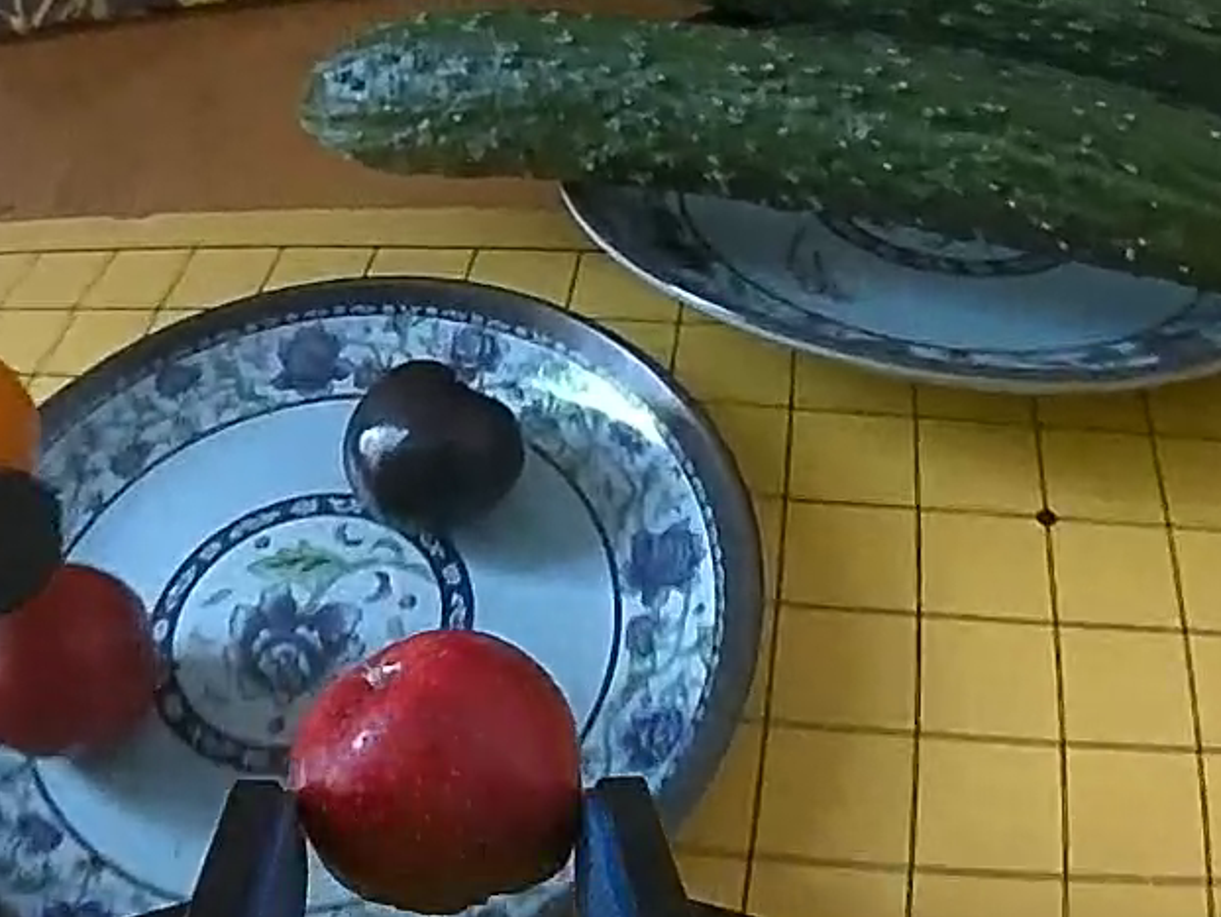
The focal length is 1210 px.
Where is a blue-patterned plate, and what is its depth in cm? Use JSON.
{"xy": [886, 297], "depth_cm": 22.4}
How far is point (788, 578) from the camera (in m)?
0.197
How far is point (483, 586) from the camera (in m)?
0.202
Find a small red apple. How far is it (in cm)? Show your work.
Pixel: (438, 776)
Endpoints: (302, 819), (574, 726)
Size in the image = √((574 - 302)² + (819 - 726)²) = 287 px
Real size ≈ 2.9 cm
Distance = focal length × real size / size in the image = 1210 × 2.9 / 287 = 12.2 cm
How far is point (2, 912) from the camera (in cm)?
16.6
